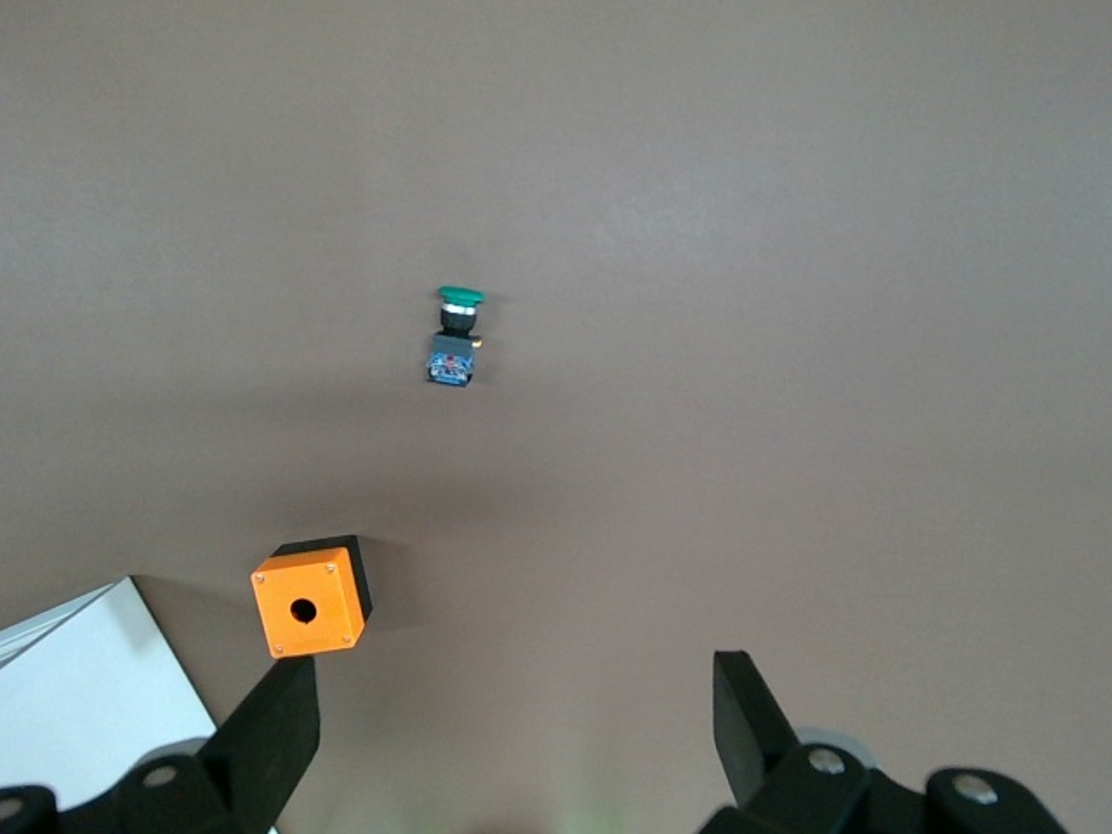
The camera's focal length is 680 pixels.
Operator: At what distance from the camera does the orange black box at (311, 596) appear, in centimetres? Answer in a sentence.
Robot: That's 54.8 centimetres.
